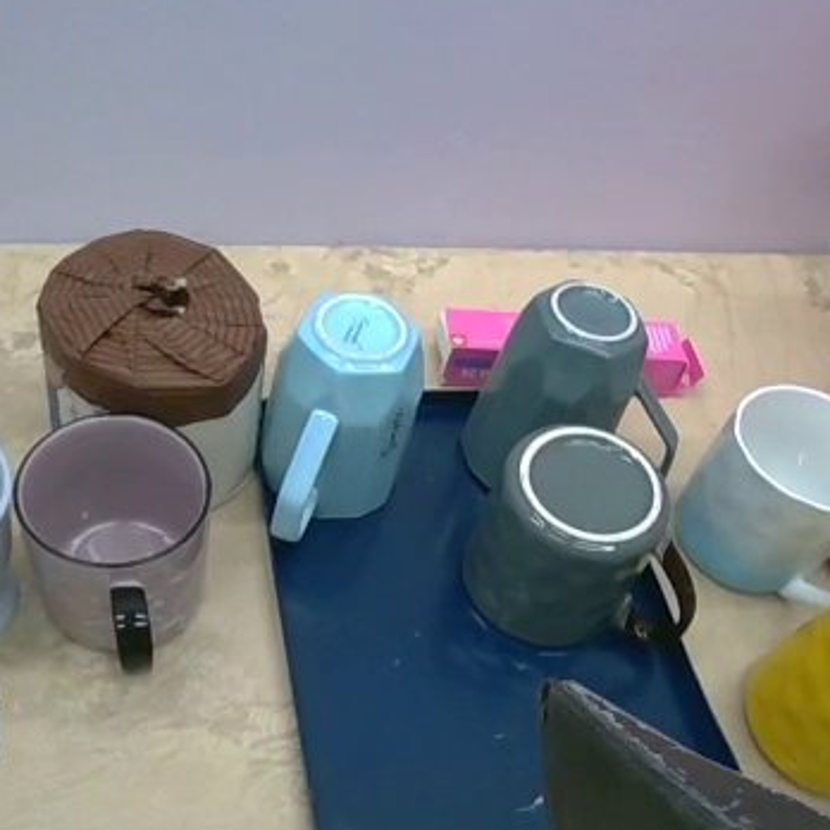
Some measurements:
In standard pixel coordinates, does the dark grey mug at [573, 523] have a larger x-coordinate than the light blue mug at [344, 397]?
yes
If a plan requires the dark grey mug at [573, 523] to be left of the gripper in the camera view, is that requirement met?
no
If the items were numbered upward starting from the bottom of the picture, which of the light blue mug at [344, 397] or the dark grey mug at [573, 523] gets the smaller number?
the dark grey mug
